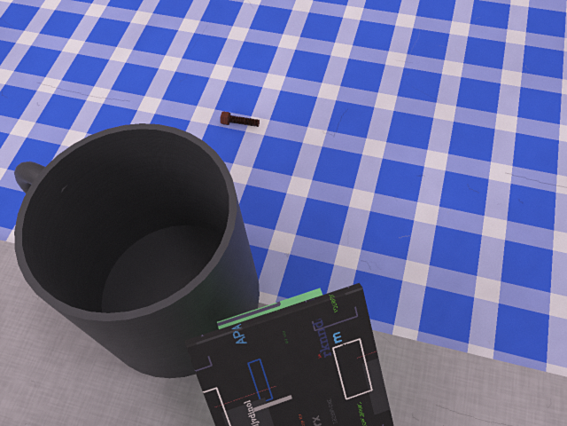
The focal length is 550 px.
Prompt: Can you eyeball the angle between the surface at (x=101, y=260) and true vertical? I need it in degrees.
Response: approx. 0°

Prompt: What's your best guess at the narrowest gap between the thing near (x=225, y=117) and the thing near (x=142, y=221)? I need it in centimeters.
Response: approx. 7 cm

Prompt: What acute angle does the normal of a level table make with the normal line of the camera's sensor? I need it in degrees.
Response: approx. 29°

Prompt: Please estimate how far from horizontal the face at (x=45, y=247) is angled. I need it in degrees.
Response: approx. 90°

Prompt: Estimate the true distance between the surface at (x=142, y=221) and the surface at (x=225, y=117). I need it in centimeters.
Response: approx. 9 cm

